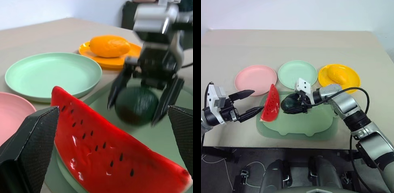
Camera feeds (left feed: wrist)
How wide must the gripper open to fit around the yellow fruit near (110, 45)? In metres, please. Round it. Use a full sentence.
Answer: The yellow fruit near (110, 45) has a width of 0.06 metres.
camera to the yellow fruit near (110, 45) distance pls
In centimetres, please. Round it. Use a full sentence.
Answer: The yellow fruit near (110, 45) sits 41 centimetres from the camera.
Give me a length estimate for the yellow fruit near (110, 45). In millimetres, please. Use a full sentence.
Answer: Tip to tip, the yellow fruit near (110, 45) measures about 112 millimetres.
